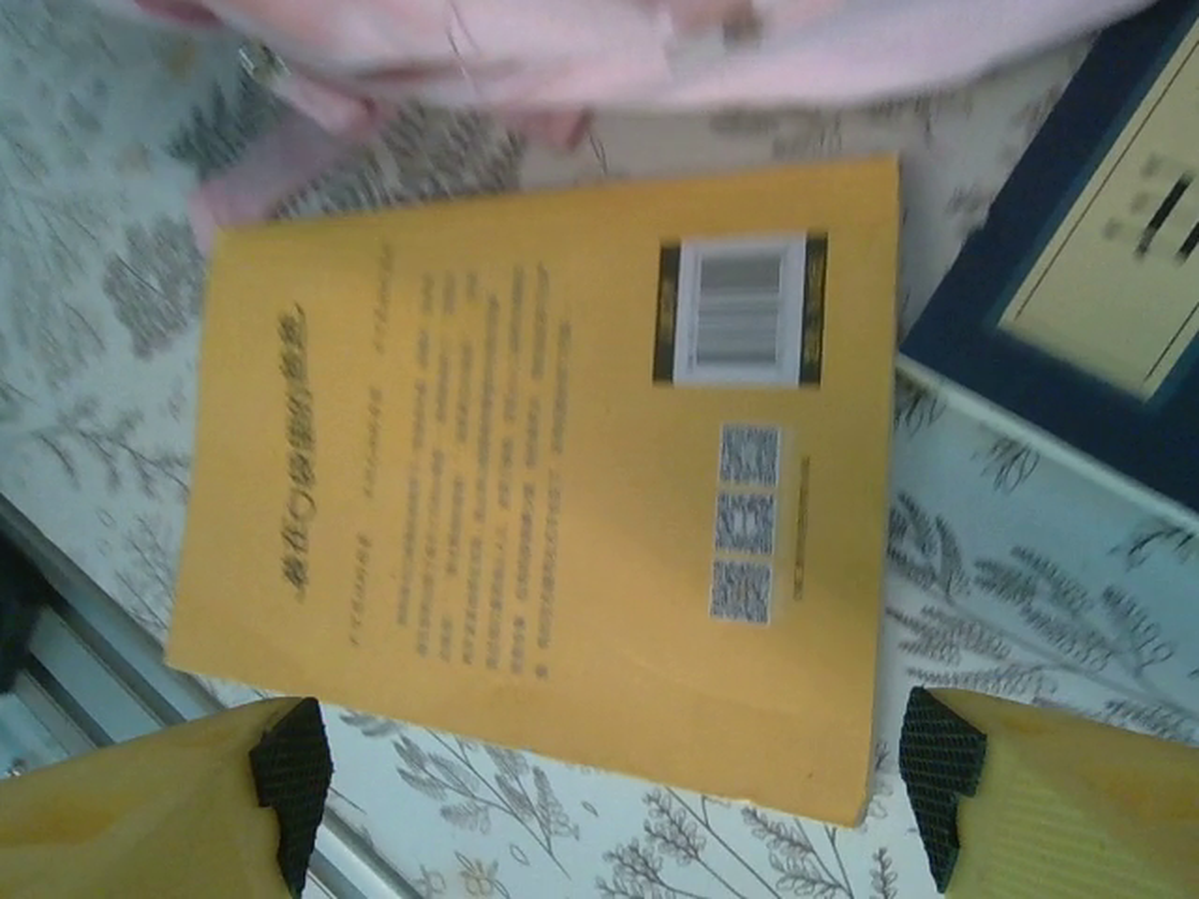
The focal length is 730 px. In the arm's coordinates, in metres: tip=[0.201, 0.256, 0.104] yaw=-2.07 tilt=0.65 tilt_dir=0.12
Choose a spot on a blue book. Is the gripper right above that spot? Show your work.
Blue book: at (1106, 244)
Going straight down, the gripper lands at: (747, 632)
Error right in the image ≈ 0.072 m
Error up in the image ≈ 0.076 m
Image right, in the arm's axes = (cos(yaw), sin(yaw)) = (cos(-2.07), sin(-2.07)) = (-0.479, -0.878)
Image up, in the arm's axes = (-sin(yaw), cos(yaw)) = (0.878, -0.479)
Move = error right × image right + error up × image up = 0.072 × (-0.479, -0.878) + 0.076 × (0.878, -0.479) = (0.032, -0.100) m
Goal = tip + move = (0.201, 0.256) + (0.032, -0.100) = (0.233, 0.156) m
Length of the move = √(0.032² + (-0.100)²) = 0.105 m
Lined up (within 0.02 m)? 0.105 ≥ 0.02, so no
